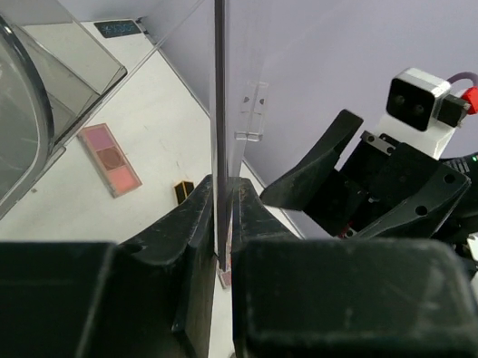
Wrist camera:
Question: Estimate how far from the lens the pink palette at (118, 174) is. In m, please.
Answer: around 0.485 meters

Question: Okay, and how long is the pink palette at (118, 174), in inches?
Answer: around 4.1 inches

